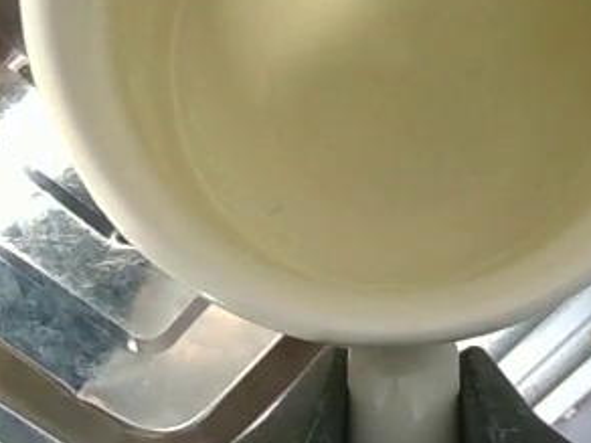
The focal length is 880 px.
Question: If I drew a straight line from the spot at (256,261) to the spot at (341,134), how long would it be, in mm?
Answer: My estimate is 31 mm.

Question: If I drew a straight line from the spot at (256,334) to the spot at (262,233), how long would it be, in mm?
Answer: My estimate is 117 mm.

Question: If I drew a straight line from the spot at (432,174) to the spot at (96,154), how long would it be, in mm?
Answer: My estimate is 53 mm.

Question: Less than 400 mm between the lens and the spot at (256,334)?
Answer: Yes.

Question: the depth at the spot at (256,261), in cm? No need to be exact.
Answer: About 12 cm.

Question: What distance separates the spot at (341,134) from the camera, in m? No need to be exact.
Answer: It's about 0.14 m away.

